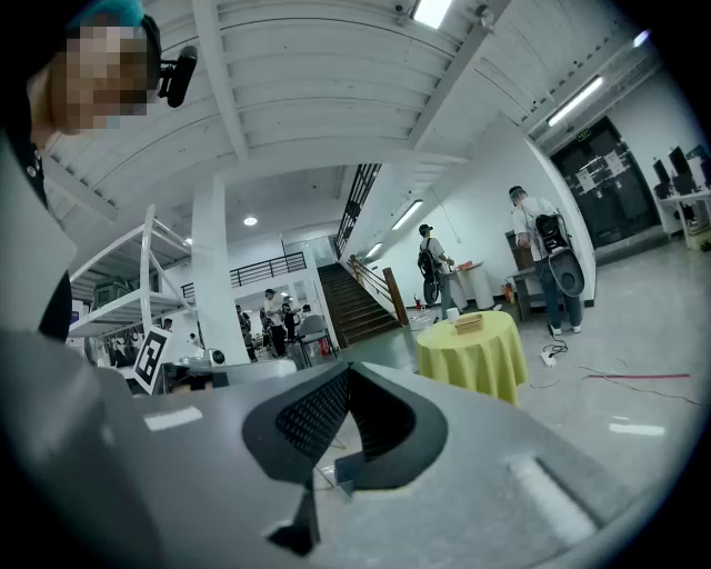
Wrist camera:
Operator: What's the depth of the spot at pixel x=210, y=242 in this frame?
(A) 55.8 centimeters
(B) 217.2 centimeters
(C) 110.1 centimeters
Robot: C
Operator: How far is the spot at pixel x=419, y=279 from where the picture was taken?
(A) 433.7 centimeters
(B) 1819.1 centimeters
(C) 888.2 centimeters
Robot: A
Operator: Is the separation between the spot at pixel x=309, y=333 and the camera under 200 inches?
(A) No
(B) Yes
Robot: B
